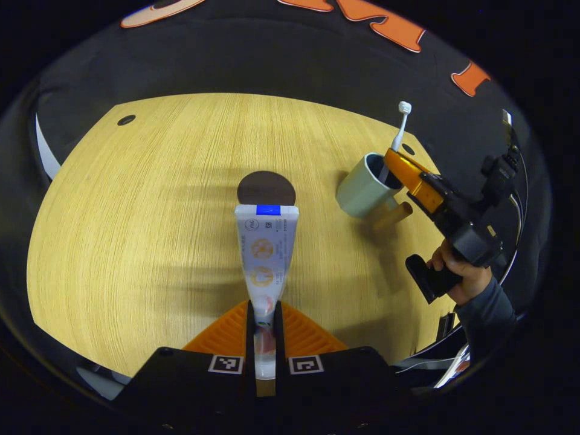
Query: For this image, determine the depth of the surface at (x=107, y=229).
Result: It's 21.9 cm away.
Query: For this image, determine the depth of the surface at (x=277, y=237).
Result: It's 11.1 cm away.
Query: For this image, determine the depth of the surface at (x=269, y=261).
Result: It's 11.1 cm away.
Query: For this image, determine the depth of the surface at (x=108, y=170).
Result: It's 26.4 cm away.
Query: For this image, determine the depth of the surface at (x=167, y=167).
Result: It's 30.3 cm away.
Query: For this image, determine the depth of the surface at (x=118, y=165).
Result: It's 27.5 cm away.
